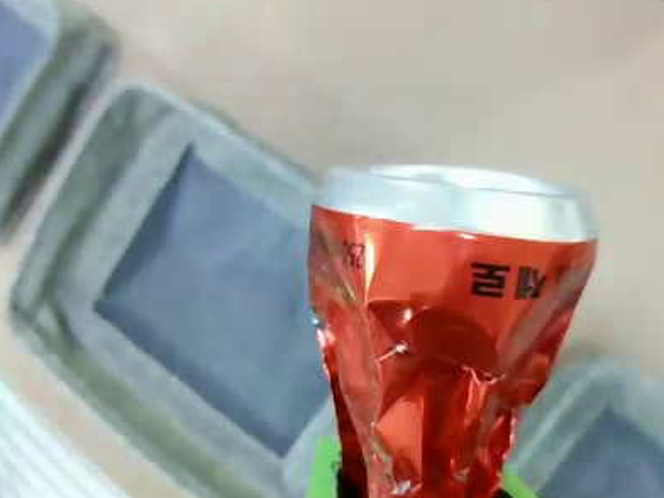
Please report the distance between the lens and pixel (344, 207). Use cm. Return JSON.
Answer: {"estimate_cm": 9.9}
Which has more distance from the camera: pixel (580, 476) or the can near (441, 383)? Return JSON.
Answer: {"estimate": "pixel (580, 476)"}
Pixel (627, 417) or pixel (151, 405): which one is farther away from the camera? Return JSON.
Answer: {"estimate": "pixel (151, 405)"}
Work out how far pixel (124, 83) is from the camera's viewpoint. Use cm. Return JSON.
Answer: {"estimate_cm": 41.0}
Work out whether pixel (458, 434) or pixel (556, 454) is the more distant one. Return JSON.
Answer: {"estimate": "pixel (556, 454)"}
Can you measure pixel (580, 476) to the can near (441, 383)? Use cm. Return JSON.
Answer: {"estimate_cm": 36.8}
